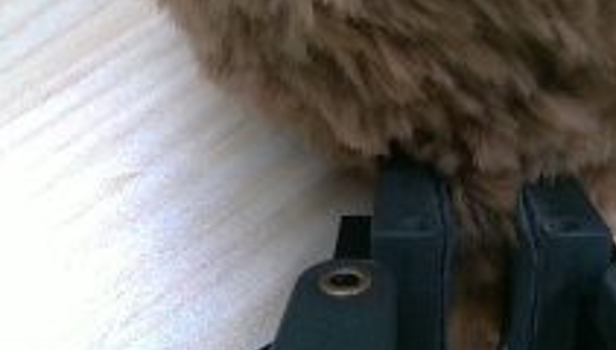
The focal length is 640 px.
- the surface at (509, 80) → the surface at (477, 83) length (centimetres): 0.4
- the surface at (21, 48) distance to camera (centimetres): 14.1
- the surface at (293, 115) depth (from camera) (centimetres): 9.0
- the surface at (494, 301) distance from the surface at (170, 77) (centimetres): 8.1
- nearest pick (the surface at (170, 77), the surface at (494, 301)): surface at (494, 301)
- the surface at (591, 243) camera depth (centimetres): 6.8
